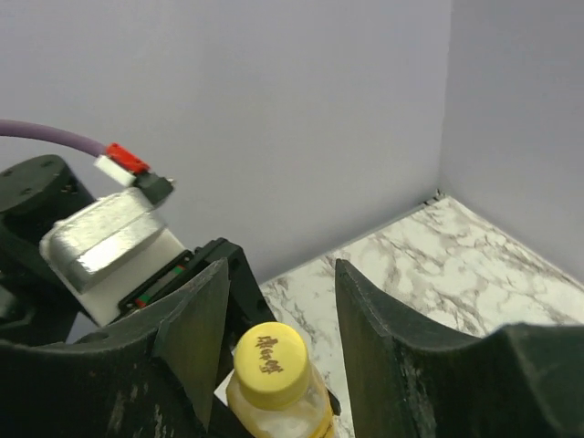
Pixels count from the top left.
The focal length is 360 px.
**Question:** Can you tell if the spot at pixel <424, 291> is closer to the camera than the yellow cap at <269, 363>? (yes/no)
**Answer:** No.

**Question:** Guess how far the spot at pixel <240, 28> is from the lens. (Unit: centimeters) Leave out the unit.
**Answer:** 52.3

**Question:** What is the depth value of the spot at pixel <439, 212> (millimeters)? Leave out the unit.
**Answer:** 869

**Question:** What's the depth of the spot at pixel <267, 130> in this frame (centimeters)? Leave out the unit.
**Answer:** 63.6

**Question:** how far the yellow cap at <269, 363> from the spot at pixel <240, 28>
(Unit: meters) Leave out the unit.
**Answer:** 0.516

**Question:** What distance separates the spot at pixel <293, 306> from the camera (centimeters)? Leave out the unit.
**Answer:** 75.1

